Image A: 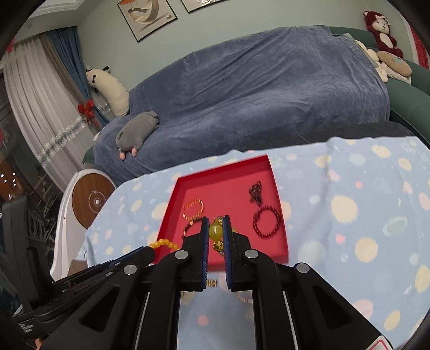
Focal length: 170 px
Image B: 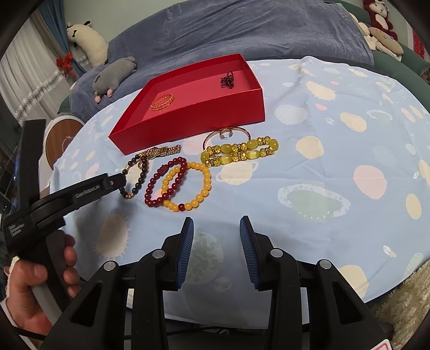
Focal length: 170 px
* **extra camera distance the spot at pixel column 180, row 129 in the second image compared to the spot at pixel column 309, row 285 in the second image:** 16 cm
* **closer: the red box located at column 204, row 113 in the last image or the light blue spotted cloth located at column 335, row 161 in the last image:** the light blue spotted cloth
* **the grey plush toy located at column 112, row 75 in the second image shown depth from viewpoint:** 87 cm
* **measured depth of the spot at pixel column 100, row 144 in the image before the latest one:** 111 cm
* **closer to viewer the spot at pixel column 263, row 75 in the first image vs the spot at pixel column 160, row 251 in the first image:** the spot at pixel column 160, row 251 in the first image
